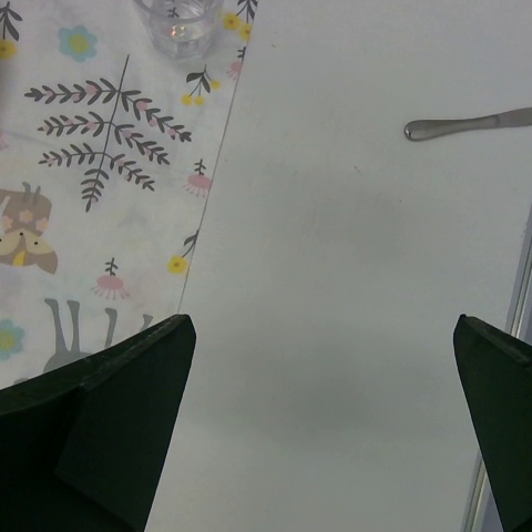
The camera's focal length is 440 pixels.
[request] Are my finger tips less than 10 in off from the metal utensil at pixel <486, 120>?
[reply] no
